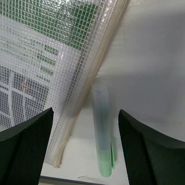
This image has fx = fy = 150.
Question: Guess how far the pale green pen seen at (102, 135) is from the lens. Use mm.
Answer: ~160 millimetres

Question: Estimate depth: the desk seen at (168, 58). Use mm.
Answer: ~128 millimetres

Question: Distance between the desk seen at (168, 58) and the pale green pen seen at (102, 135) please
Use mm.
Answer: ~97 millimetres

